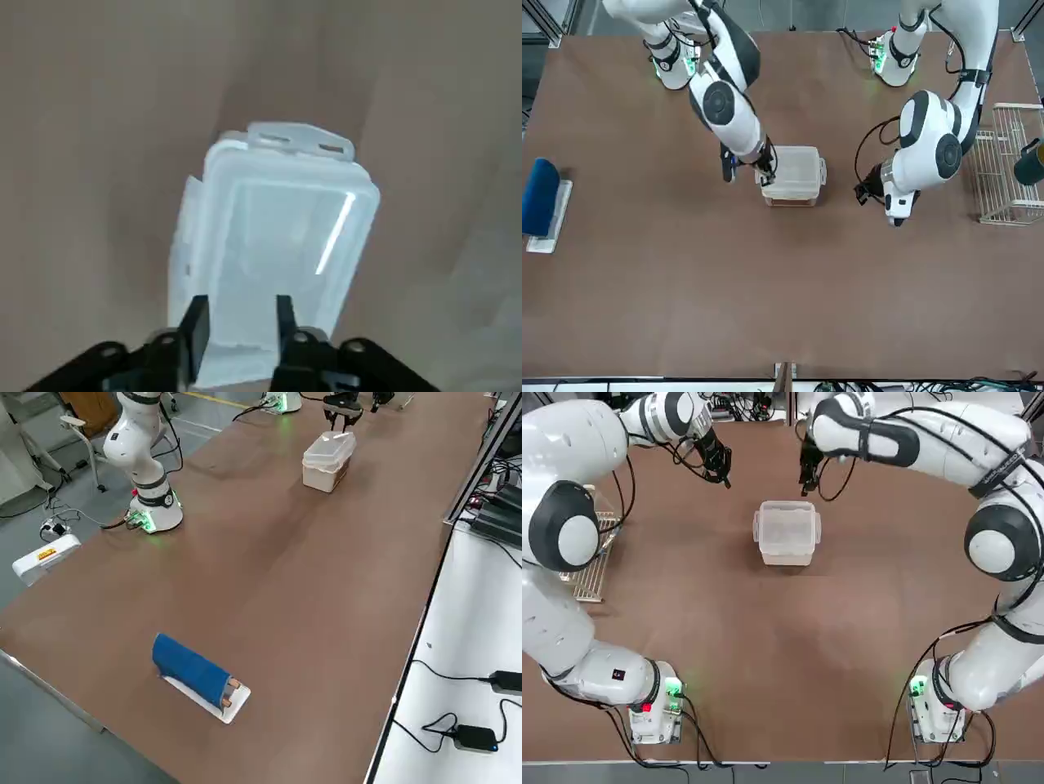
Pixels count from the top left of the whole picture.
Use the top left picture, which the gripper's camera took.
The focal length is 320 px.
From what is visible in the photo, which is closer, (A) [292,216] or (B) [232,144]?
(B) [232,144]

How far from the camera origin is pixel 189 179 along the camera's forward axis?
1.244 ft

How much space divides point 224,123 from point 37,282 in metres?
0.321

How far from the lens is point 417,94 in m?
0.368

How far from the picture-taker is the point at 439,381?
0.556 metres

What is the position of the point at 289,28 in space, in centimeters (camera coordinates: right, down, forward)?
(2.9, -17.8, 33.1)

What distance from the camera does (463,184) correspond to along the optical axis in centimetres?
41.7

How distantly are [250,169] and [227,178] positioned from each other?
19mm

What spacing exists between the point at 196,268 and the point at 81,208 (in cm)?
19.3

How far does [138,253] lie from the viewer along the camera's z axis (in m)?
0.407

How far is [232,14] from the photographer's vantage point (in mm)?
321

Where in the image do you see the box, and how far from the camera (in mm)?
(273, 245), 361 mm

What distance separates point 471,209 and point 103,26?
49.9cm

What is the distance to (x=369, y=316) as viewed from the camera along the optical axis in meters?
0.484

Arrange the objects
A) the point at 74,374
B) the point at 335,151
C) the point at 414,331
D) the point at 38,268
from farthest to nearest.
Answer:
the point at 414,331
the point at 38,268
the point at 335,151
the point at 74,374

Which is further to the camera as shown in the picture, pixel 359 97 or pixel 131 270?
pixel 131 270

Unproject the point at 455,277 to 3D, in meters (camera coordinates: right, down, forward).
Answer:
(0.291, 0.122, 0.474)

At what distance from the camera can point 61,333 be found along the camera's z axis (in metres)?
0.440
